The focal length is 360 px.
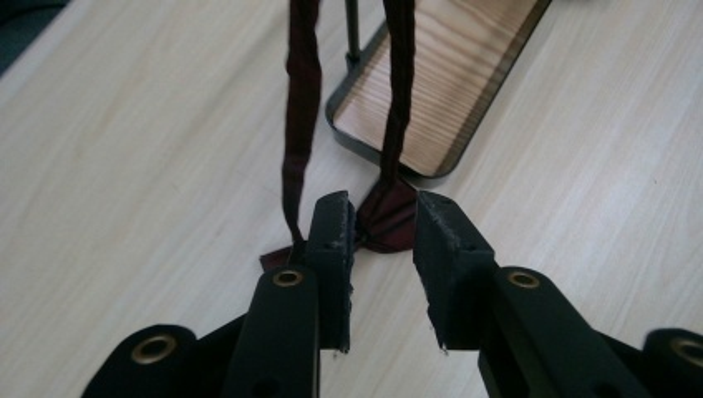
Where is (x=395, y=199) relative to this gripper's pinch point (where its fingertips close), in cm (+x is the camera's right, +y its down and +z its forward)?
(2.1, -0.7, 14.0)

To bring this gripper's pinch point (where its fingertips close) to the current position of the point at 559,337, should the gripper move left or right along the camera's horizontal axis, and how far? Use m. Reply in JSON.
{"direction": "right", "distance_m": 0.023}

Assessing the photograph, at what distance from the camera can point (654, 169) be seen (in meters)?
0.252

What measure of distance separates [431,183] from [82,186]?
0.275m

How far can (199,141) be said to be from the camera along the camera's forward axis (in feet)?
0.942

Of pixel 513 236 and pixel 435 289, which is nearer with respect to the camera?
pixel 435 289

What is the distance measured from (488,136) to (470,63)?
58 millimetres

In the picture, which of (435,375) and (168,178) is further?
(168,178)

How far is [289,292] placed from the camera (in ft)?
0.222

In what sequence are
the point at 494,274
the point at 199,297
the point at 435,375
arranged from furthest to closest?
1. the point at 199,297
2. the point at 435,375
3. the point at 494,274

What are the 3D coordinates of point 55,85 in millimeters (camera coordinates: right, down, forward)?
(-260, -100, 313)

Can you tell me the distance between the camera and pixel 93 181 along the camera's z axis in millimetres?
287

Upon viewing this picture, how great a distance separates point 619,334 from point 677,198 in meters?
0.103

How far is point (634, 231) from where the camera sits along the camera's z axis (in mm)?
244

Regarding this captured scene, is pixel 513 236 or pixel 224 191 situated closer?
pixel 513 236

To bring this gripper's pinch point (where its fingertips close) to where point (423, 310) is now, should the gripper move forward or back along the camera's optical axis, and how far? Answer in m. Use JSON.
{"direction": "forward", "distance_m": 0.130}

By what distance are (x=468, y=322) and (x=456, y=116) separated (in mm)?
211

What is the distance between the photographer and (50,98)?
0.310 metres

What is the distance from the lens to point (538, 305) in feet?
0.208

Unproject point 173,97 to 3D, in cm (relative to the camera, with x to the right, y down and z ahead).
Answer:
(-14.9, -8.6, 29.9)

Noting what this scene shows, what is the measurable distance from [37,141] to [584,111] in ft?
1.444

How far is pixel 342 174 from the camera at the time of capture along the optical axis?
0.271 m

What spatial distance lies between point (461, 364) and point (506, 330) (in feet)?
0.640

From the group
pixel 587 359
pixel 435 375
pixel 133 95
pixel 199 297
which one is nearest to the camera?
pixel 587 359

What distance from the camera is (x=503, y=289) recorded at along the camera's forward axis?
0.225 feet

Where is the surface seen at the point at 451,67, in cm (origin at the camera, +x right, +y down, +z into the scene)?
(7.6, -10.1, 27.4)

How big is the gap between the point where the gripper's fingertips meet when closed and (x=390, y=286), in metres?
0.147
